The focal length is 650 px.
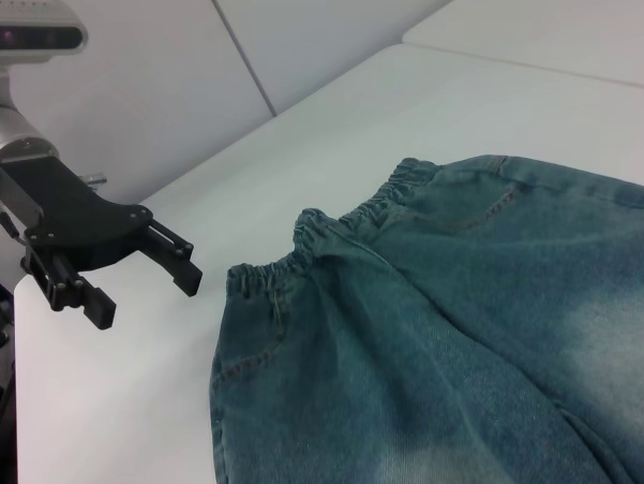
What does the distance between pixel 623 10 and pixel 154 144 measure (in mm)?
555

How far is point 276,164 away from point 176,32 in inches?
8.00

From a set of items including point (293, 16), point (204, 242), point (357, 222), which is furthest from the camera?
point (293, 16)

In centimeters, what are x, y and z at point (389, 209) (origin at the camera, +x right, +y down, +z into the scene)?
(5.6, -2.7, 53.5)

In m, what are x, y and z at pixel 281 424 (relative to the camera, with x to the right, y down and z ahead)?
(-0.026, 0.116, 0.414)

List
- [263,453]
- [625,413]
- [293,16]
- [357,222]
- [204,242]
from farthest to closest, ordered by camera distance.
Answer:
[293,16] > [204,242] > [357,222] > [263,453] > [625,413]

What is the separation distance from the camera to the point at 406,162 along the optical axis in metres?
0.573

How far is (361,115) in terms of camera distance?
75.9 centimetres

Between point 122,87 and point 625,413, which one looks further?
point 122,87

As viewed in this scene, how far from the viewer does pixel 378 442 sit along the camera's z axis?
0.371m

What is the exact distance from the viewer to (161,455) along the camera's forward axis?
0.454 meters

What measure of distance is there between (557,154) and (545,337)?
201mm

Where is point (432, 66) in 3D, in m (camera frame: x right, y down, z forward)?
(0.132, -0.210, 0.777)

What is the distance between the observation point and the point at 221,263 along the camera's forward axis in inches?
24.75

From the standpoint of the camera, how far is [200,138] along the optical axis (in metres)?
0.854

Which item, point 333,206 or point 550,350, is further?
point 333,206

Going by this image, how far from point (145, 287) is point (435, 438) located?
39.4 cm

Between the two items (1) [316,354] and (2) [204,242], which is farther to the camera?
(2) [204,242]

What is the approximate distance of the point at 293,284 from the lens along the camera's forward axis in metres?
0.520

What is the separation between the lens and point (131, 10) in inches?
29.68

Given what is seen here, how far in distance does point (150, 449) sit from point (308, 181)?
1.055ft

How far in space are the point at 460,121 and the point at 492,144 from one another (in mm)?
69

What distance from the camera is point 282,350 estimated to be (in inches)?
18.44
